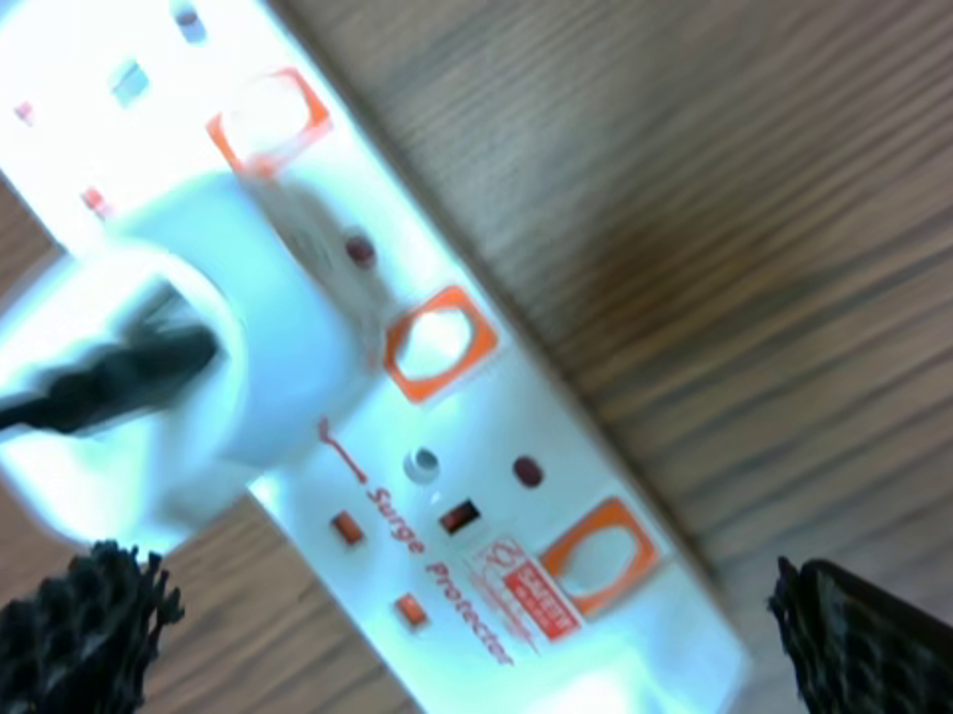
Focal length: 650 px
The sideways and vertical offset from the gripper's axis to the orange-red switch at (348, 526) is 2.9 cm to the left and 2.0 cm down.
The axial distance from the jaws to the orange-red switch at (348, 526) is 3.8 cm.
